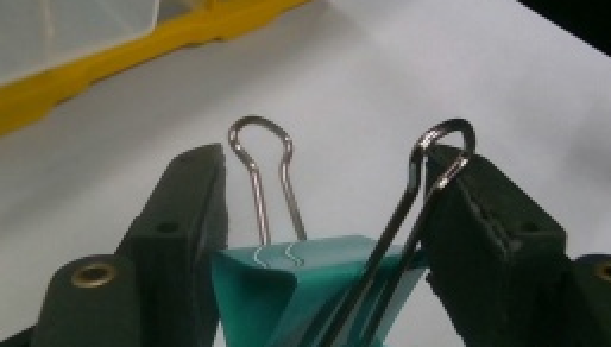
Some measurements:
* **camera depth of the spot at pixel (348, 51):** 0.409 metres.
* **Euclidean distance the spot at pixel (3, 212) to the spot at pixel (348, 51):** 0.271 metres.
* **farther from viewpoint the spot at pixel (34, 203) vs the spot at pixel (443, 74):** The spot at pixel (443, 74).
